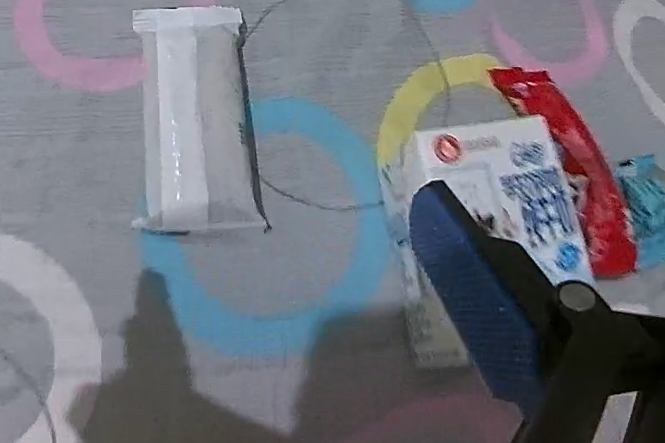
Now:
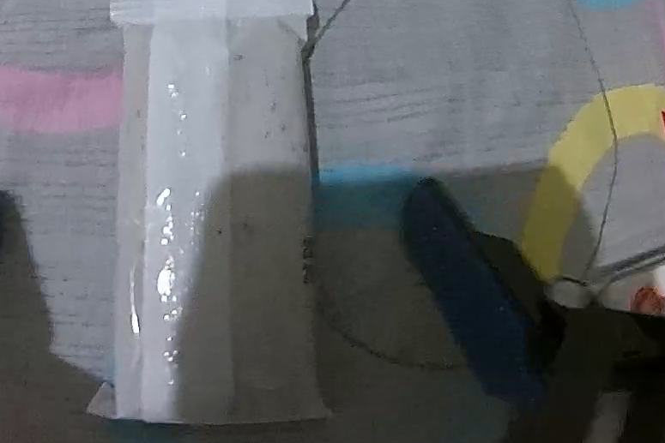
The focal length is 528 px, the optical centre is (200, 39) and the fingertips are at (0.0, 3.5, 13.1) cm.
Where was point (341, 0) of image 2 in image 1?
[260, 17]
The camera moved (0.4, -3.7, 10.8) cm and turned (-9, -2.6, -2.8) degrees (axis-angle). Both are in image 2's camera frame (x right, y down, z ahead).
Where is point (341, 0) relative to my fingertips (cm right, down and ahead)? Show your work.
In image 1: (260, 17)
Lens distortion: small
Corrected for the turn = (260, 17) rotated by (9, 2.6, 2.8) degrees = (289, -64)
Shift in y = -64 - 0 = -64 px
Pixels from centre = -64 - 39 = -103 px
Depth = (focal length × move down - pixels from centre × move ahead) / shift = (528 × (-3.7) - (-103) × 10.8) / (-64) = (-1953.6 - (-1112.4)) / (-64) = -841.2 / (-64) = 13.1 cm
Right of the camera = (x - centre x) × depth / focal length = (341 - 200) × 13.1 / 528 = 3.5 cm
Down from the camera = (y - centre y) × depth / focal length = (0 - 39) × 13.1 / 528 = -1.0 cm
From the fingertips = (right, down, depth) - fingertips = (3.5, -1.0, 13.1) - (0.0, 3.5, 13.1) = (3.5, -4.5, 0.0) cm
Between the fingers? no
